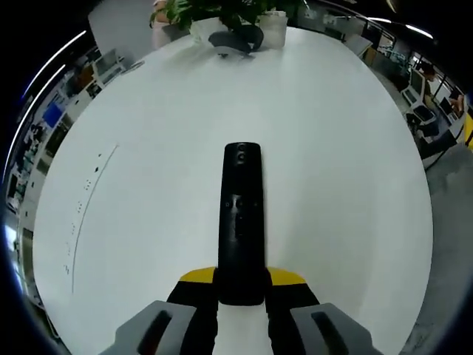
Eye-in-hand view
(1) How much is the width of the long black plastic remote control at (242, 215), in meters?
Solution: Close to 0.035 m.
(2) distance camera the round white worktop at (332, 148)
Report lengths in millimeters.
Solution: The round white worktop at (332, 148) sits about 171 mm away.
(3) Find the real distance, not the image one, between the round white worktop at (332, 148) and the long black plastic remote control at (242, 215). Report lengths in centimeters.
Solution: The distance is about 14.5 cm.
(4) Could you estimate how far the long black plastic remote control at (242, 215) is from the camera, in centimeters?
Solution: The depth is 12.0 cm.
